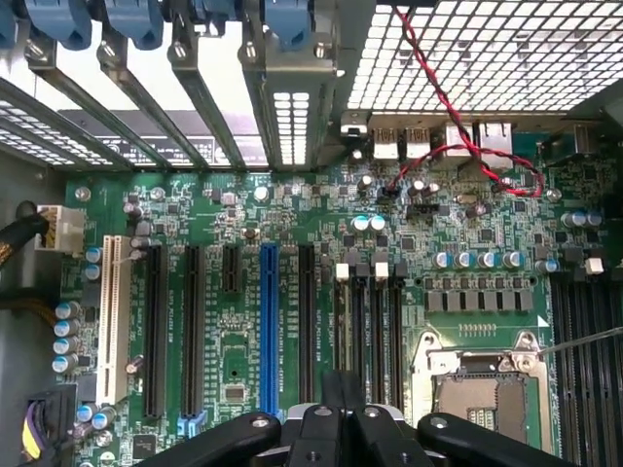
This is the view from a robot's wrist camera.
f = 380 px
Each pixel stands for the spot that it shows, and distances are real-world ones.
The Euclidean distance from the spot at (165, 34) to the spot at (510, 399) measures 9.3in.
A string stretched from the spot at (144, 313) to the spot at (152, 228) would measure 1.9in.
Seen from the camera, the spot at (494, 200) lies at a depth of 8.8in.
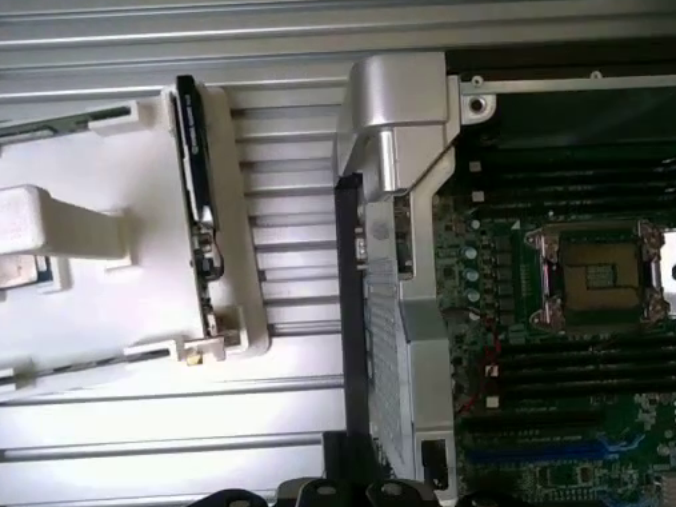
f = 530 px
The Euclidean distance from the spot at (654, 26) to the spot at (606, 6) measures 1.5in.
A string stretched from the spot at (558, 496) to the spot at (323, 82) would measure 13.3in.
Seen from the camera, the spot at (654, 26) lies at a depth of 15.8in.
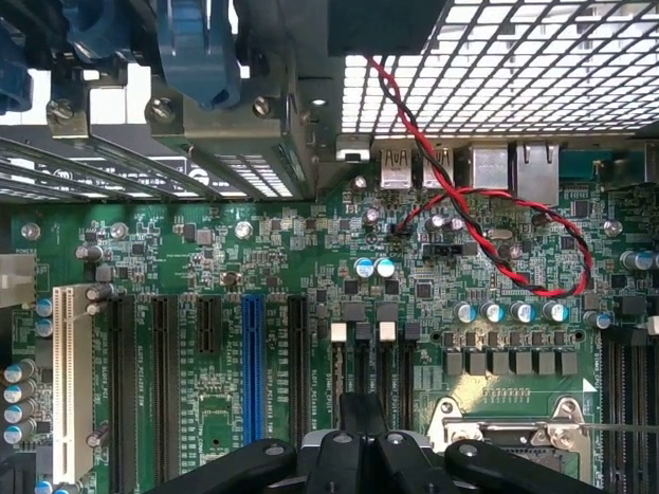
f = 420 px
The Euclidean distance from the spot at (207, 434) to the spot at (53, 71) measures 6.5in.
A string stretched from the spot at (240, 264) to the spot at (93, 211) would measure 2.9in.
Seen from the camera, the spot at (299, 430) lies at a depth of 7.6in.
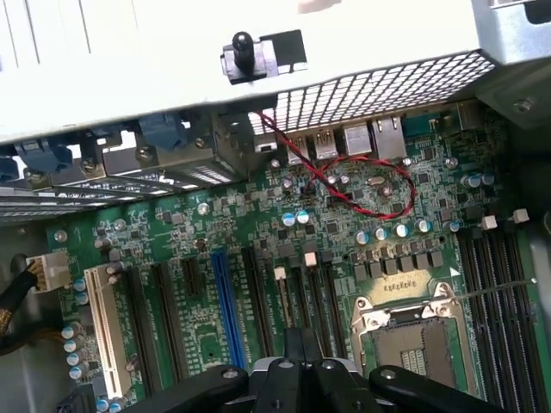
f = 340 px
The Euclidean distance from the spot at (243, 318) to the spot at (488, 90) measures 7.8in.
A string stretched from the spot at (100, 325) to the spot at (362, 235) would measure 7.1in.
Seen from the camera, the spot at (100, 325) lies at a depth of 8.6in.
